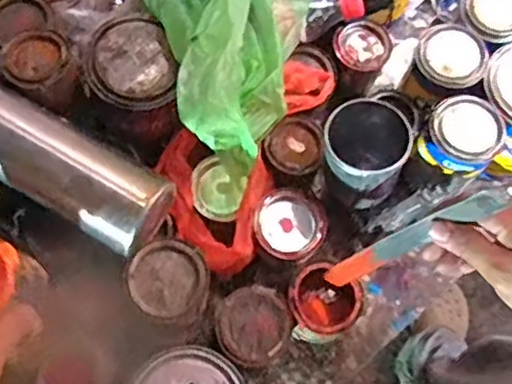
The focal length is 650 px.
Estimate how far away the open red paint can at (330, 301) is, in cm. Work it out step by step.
Edge pixels: (292, 281), (356, 320)
Real size ~ 7.5 cm
Size in the image = sqrt((356 - 292)**2 + (320 - 281)**2) = 75 px
Distance from the camera = focal length * real size / size in the image = 650 * 7.5 / 75 = 65.0 cm
